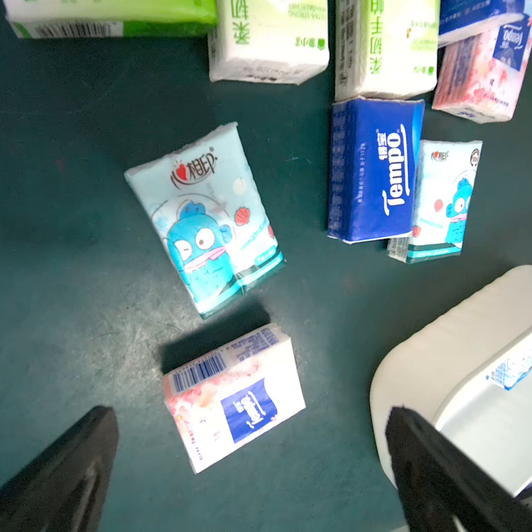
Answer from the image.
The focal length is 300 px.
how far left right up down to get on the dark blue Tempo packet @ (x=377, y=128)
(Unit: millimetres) 66 millimeters to the right and 74 millimeters up
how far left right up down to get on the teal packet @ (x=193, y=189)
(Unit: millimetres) 25 millimeters to the left and 55 millimeters up
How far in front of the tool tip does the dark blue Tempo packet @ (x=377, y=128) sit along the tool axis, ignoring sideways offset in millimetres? 109 millimeters
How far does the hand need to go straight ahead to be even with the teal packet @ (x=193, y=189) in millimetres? 63 millimeters
